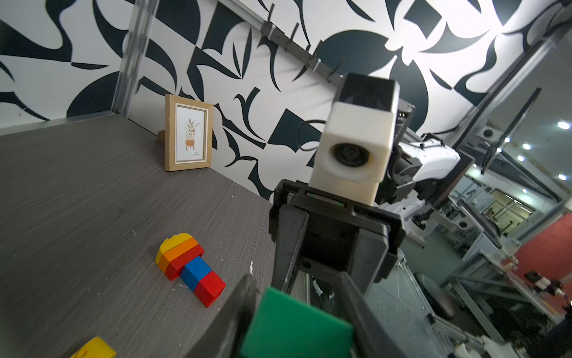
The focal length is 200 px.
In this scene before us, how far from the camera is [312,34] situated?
604mm

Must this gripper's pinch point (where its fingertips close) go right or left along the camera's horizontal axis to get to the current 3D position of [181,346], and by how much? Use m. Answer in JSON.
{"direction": "left", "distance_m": 0.166}

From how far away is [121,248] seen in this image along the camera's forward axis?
0.358 metres

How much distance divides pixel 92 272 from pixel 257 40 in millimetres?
657

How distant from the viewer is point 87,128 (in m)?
0.537

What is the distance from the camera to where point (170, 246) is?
375 millimetres

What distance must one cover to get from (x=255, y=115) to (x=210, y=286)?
520 mm

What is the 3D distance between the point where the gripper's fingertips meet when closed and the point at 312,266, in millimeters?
71

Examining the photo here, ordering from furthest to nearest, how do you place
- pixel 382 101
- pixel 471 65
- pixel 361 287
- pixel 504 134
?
pixel 471 65, pixel 504 134, pixel 361 287, pixel 382 101

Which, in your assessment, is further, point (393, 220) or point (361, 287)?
point (393, 220)

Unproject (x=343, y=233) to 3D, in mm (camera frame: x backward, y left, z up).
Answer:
(-140, -37, -40)

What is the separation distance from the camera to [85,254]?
32.4 cm

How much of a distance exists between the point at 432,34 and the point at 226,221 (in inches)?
30.76

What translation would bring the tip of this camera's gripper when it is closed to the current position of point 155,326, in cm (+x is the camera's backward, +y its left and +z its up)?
(-20.6, 20.5, -16.8)

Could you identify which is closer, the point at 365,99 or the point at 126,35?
the point at 365,99

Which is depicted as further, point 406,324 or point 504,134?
point 406,324

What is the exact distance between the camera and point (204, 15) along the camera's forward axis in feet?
2.056

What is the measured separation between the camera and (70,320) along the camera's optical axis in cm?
26.2

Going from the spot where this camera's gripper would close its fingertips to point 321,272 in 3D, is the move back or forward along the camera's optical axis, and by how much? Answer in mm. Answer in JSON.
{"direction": "forward", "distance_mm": 64}

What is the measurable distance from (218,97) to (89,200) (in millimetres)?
452

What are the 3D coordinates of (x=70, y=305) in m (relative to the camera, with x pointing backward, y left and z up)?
(-0.272, 0.301, -0.170)

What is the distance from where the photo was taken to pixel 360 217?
14.0 cm

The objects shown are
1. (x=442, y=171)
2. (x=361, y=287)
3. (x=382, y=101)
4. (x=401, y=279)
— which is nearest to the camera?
(x=382, y=101)

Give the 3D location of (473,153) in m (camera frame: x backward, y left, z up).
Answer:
(-0.666, -0.607, 0.058)

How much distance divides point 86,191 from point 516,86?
1.151 meters

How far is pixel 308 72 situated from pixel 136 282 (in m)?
0.652

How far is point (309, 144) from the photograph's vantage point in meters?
0.733
